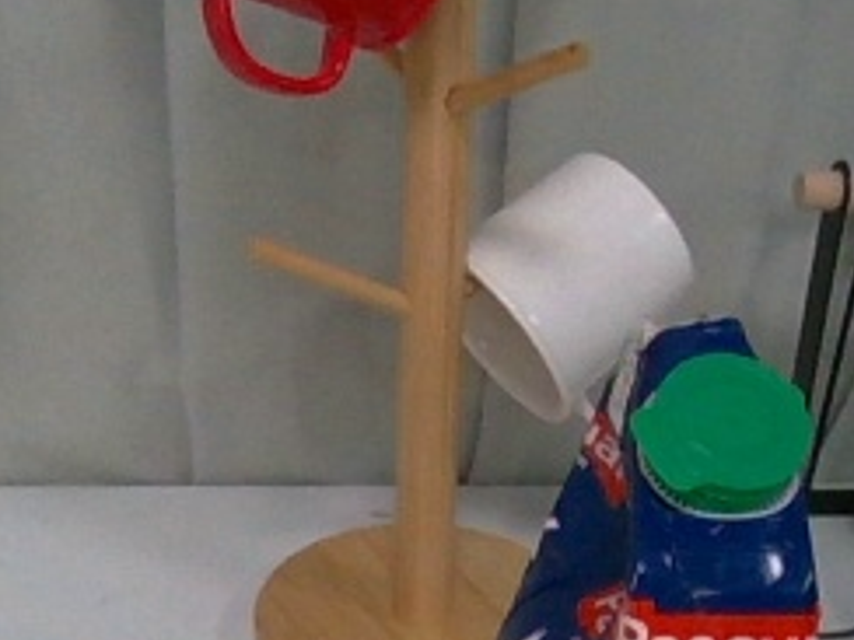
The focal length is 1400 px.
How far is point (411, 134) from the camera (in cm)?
42.8
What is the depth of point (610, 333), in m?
0.472
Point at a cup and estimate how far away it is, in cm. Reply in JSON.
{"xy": [582, 260], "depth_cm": 46.2}
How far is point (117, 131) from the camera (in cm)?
51.9
